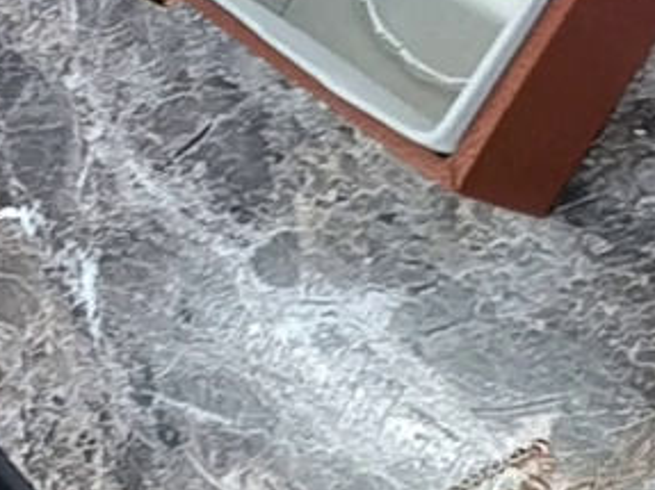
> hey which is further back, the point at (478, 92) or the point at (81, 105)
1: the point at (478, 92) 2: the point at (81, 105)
2
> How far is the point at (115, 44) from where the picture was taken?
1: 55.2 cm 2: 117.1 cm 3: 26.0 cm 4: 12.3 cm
3
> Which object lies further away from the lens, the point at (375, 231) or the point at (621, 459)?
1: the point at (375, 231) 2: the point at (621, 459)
1
